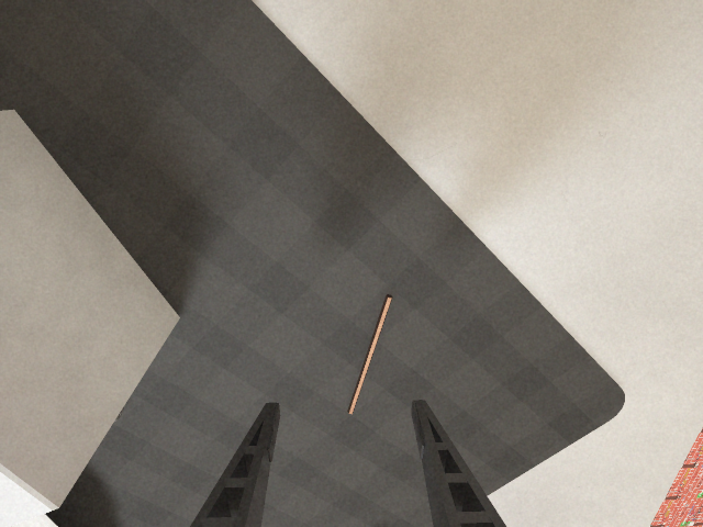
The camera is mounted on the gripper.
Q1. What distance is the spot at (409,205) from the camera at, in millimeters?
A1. 155 millimeters

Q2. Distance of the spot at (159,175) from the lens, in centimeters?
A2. 14.5 centimeters

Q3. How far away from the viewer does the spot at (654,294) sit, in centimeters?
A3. 18.0 centimeters

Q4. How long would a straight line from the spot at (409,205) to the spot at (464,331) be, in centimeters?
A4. 6.9 centimeters

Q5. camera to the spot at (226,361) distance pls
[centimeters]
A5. 18.4 centimeters

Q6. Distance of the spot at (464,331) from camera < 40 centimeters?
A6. yes

